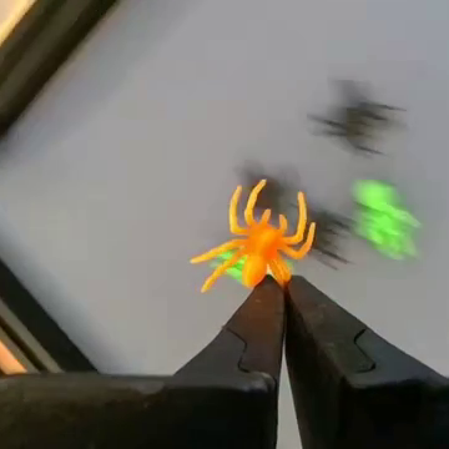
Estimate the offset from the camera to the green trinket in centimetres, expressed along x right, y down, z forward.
[6.9, -0.2, 17.9]

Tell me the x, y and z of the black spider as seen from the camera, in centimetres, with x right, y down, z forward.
[5.6, -4.9, 17.8]

